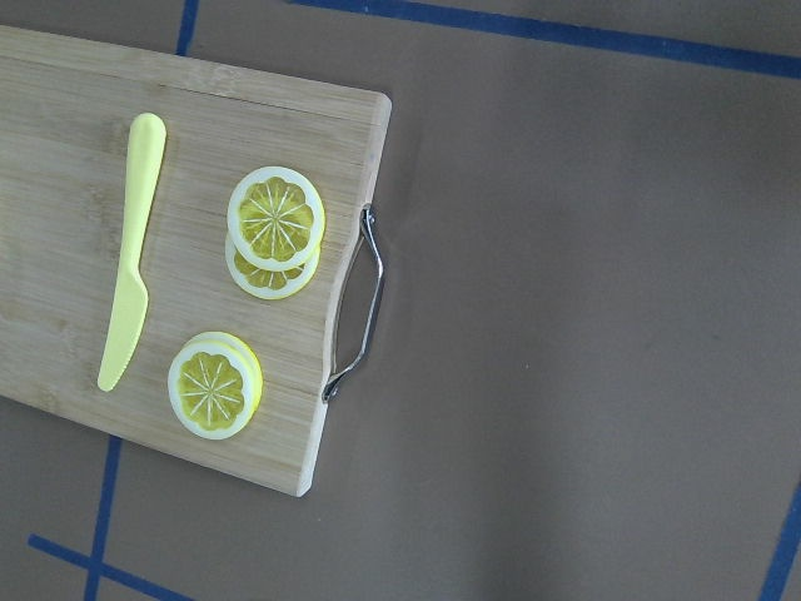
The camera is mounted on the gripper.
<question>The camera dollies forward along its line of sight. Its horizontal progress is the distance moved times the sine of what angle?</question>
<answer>14 degrees.</answer>
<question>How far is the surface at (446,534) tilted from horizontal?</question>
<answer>0 degrees.</answer>
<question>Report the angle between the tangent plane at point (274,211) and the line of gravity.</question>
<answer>88 degrees.</answer>
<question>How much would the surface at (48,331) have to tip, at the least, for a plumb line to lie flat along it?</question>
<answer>89 degrees.</answer>
